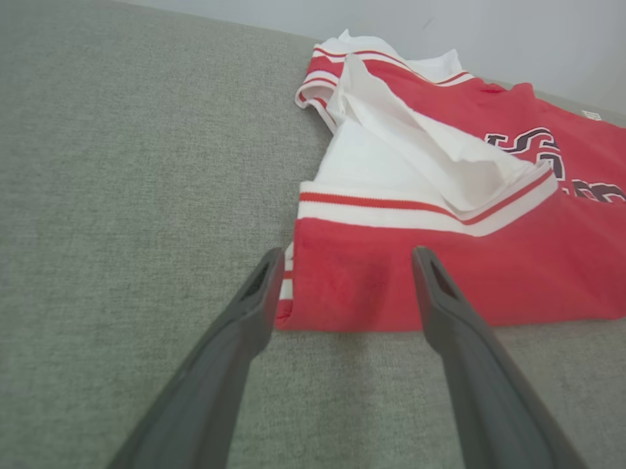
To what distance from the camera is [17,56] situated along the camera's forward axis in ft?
0.649

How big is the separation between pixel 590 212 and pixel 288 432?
0.211 meters

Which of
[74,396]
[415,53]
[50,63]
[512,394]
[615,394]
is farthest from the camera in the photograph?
[415,53]

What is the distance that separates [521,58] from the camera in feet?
1.681

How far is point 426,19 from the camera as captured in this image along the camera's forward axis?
1.499ft

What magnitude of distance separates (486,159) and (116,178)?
0.606 ft

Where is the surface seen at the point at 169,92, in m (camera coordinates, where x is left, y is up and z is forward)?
(0.086, 0.086, 0.201)

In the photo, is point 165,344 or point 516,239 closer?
point 165,344

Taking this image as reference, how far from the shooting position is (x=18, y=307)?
115 millimetres

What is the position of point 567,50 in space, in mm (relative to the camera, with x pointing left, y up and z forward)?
(-443, 324, 506)

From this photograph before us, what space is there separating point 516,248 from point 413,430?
10.4 cm

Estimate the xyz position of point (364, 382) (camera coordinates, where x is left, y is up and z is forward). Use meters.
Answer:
(-0.021, -0.060, 0.123)

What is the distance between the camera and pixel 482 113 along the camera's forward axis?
25.8 cm

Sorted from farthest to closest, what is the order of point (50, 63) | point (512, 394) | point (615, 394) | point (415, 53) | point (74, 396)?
point (415, 53) → point (50, 63) → point (615, 394) → point (74, 396) → point (512, 394)

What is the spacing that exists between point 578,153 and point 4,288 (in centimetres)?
37.5

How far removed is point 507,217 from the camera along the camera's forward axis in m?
0.162

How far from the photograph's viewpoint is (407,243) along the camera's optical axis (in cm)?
13.3

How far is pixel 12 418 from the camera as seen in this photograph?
0.098m

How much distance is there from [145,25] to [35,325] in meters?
0.242

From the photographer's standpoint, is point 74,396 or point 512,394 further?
point 74,396

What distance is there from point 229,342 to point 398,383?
0.084 metres

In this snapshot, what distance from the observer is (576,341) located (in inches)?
6.13

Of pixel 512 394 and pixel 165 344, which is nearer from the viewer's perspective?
pixel 512 394
